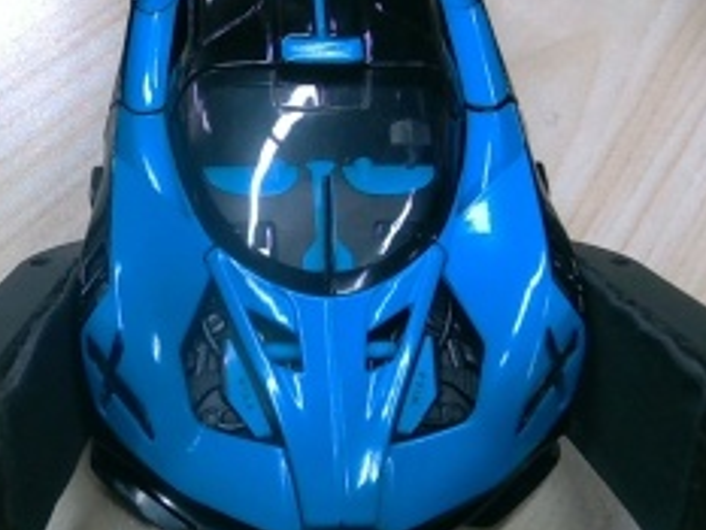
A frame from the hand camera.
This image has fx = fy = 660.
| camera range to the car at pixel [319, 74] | 8.4 centimetres |
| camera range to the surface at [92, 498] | 9.3 centimetres |
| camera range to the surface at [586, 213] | 12.9 centimetres |
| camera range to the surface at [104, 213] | 8.0 centimetres |
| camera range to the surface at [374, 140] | 8.4 centimetres |
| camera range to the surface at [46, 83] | 12.8 centimetres |
